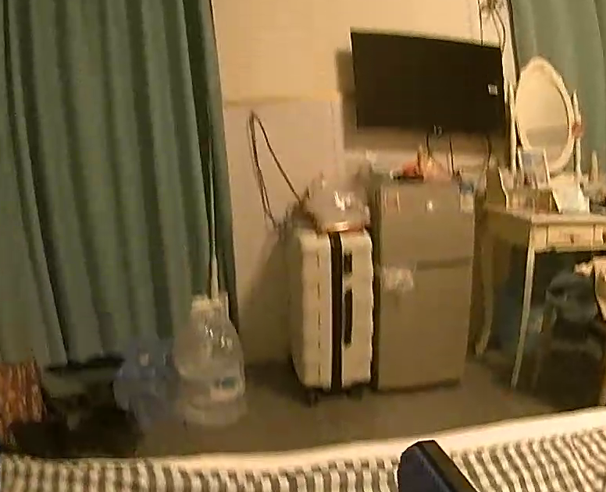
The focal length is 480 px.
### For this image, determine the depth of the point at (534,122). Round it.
194 centimetres

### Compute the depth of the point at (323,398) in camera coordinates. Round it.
174 centimetres

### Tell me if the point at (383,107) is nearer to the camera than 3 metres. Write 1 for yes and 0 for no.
1

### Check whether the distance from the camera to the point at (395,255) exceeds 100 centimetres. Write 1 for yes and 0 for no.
1

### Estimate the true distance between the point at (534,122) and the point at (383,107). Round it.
72 centimetres

